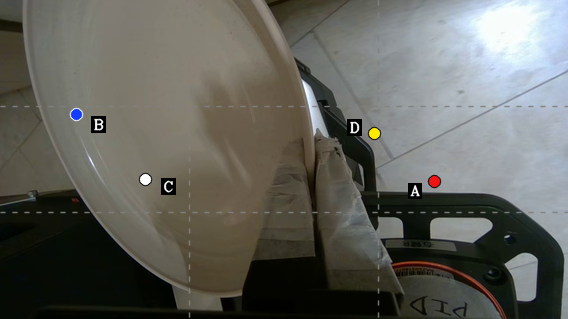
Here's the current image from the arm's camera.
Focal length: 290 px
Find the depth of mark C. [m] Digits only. 0.200
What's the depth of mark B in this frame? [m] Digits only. 0.185
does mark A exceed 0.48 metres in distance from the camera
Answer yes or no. Yes
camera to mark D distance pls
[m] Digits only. 0.637
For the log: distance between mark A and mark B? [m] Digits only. 0.631
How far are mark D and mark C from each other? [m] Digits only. 0.532
